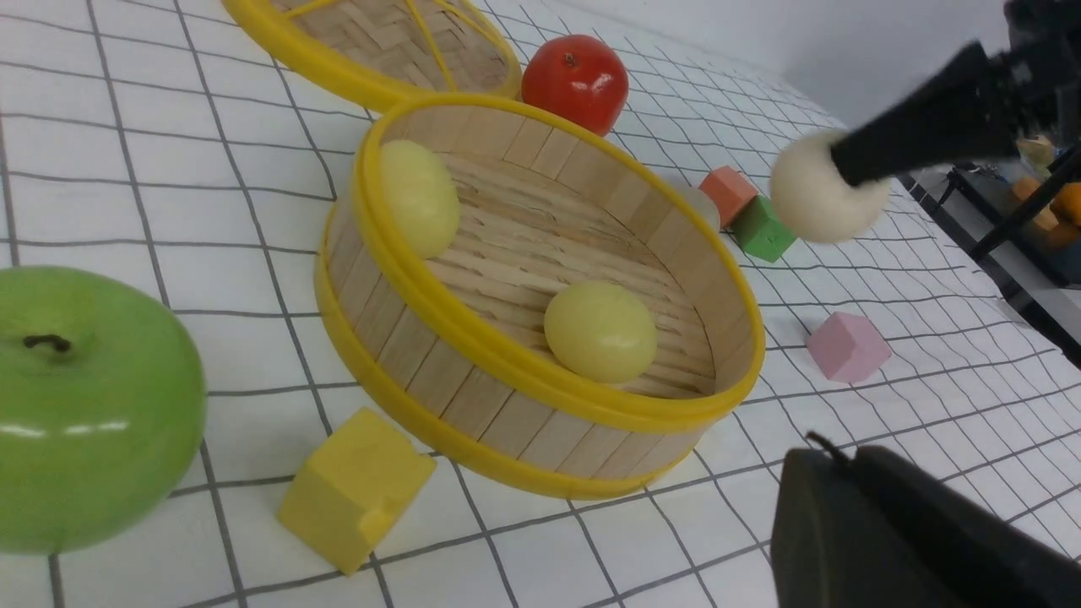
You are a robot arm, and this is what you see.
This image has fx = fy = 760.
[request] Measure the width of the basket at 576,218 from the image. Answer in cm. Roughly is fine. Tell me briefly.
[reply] Measured across, the basket at 576,218 comes to 18 centimetres.
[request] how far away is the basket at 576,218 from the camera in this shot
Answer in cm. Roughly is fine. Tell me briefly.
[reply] The depth of the basket at 576,218 is 45 centimetres.
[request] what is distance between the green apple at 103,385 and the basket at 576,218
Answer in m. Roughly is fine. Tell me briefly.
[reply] The distance separating the green apple at 103,385 and the basket at 576,218 is roughly 0.30 metres.
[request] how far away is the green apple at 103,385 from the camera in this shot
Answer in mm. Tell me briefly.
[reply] The green apple at 103,385 lies at roughly 194 millimetres from the camera.
